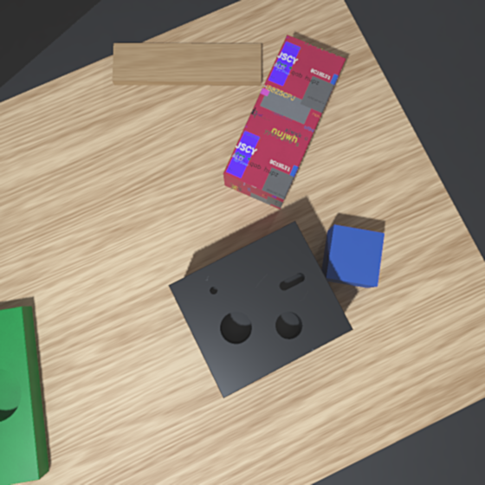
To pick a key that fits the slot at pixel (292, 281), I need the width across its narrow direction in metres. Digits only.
0.007
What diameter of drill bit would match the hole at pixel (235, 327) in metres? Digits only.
0.022
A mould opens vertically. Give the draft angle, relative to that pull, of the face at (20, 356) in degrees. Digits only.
90
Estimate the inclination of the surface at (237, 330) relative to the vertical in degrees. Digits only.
90
